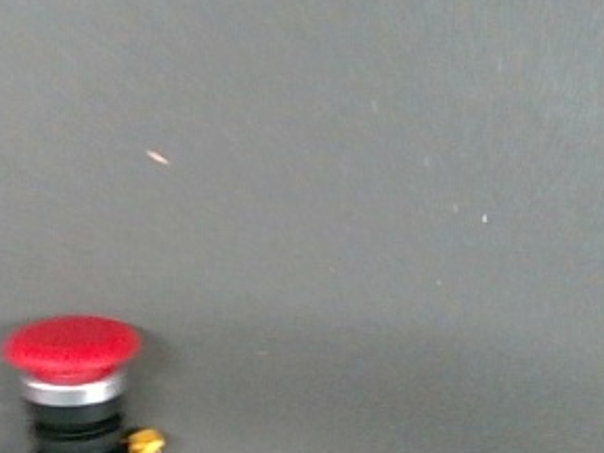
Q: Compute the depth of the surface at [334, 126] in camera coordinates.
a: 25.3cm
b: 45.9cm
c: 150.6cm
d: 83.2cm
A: a
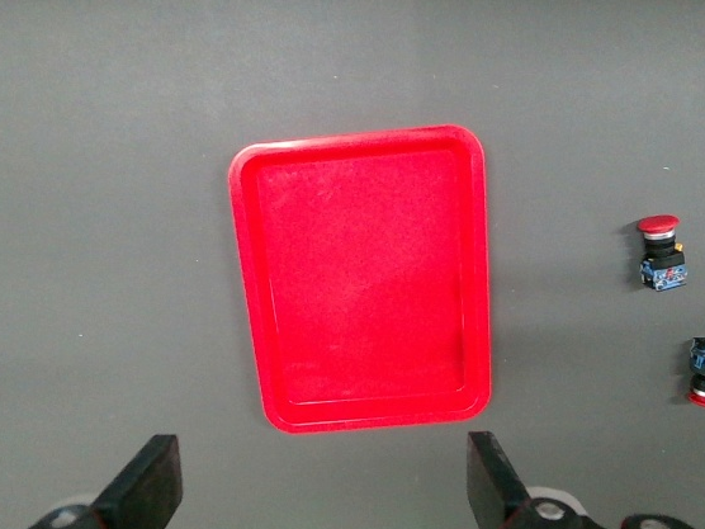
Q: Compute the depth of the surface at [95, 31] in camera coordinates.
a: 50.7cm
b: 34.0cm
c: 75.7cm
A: a
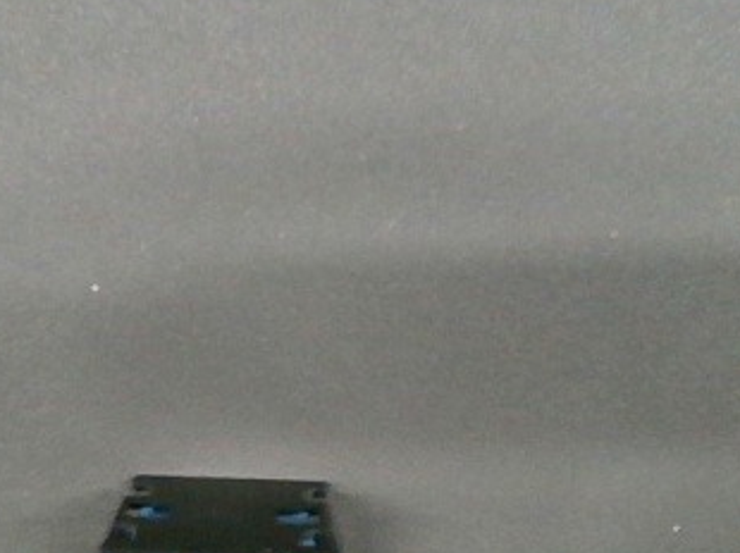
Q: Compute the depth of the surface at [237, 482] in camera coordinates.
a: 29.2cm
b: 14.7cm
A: b
